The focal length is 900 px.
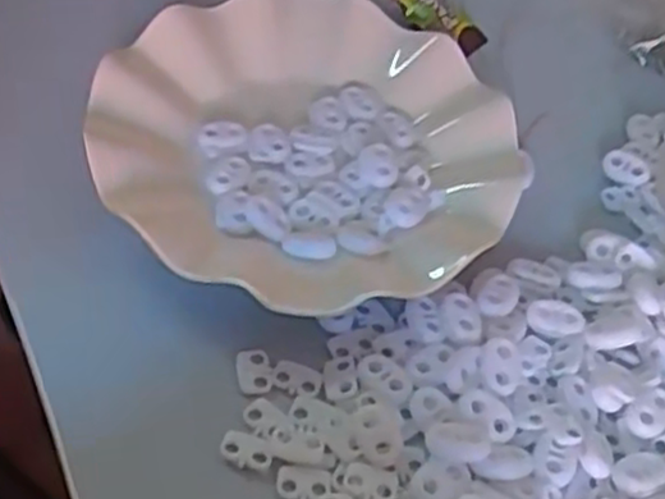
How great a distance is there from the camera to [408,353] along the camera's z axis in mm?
335

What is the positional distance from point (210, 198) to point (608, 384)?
16.9 centimetres

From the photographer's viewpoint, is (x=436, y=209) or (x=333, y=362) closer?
(x=333, y=362)

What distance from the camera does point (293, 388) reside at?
32.6 centimetres

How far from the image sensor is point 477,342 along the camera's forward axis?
0.335 m

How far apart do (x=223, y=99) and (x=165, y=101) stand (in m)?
0.030

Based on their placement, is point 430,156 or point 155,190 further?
point 430,156

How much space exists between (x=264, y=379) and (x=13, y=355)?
0.675 m

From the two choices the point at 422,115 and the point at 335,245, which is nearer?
the point at 335,245

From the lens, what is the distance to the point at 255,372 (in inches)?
12.83

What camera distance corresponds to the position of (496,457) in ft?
1.005

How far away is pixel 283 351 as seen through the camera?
329 millimetres

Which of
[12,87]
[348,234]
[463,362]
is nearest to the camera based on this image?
[463,362]

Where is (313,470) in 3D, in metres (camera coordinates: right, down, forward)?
(-0.006, 0.075, 0.303)

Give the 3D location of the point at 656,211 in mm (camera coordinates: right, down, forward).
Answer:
(143, -17, 404)

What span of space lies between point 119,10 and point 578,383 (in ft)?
1.400

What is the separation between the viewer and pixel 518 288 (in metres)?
0.359

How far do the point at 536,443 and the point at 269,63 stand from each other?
8.49 inches

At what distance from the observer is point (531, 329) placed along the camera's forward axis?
0.347 m

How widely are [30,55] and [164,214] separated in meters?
0.356

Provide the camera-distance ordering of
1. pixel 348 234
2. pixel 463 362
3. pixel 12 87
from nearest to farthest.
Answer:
pixel 463 362 → pixel 348 234 → pixel 12 87

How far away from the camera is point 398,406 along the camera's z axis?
0.318m

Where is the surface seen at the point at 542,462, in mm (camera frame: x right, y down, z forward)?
(72, 73, 311)
